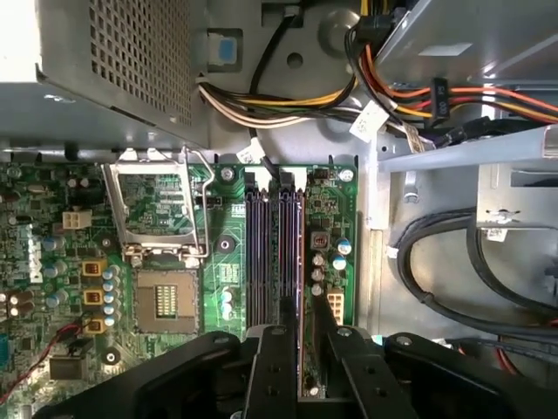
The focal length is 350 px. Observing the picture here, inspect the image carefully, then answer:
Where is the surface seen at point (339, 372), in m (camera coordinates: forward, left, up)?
(0.094, -0.017, -0.044)

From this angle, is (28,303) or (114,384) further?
(28,303)

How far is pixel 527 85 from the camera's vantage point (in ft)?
0.633

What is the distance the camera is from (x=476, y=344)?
22.5 cm

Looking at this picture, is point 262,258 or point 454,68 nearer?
point 454,68

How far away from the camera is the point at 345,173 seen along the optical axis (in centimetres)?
20.6

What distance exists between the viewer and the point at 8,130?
0.137 meters

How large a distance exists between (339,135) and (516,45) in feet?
0.322

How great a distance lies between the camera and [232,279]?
21.5 cm

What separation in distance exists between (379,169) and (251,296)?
10.8cm

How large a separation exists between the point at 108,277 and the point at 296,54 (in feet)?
0.583

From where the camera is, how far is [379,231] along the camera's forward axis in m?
0.225

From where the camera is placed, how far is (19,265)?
0.215 m

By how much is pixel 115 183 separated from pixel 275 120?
0.321 ft

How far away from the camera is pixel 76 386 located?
22.2 cm

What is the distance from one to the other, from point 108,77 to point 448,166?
0.362ft

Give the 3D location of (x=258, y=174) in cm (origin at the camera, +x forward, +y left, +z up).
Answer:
(19.4, 1.2, 2.2)

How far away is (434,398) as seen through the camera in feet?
0.321

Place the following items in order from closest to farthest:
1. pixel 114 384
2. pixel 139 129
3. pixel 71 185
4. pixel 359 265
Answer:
pixel 114 384 → pixel 139 129 → pixel 71 185 → pixel 359 265

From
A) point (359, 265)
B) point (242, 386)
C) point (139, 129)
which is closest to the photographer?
point (242, 386)

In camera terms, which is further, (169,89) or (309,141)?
(309,141)

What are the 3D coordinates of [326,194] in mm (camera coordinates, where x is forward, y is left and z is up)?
(209, -28, 12)

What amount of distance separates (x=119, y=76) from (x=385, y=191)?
0.532 ft
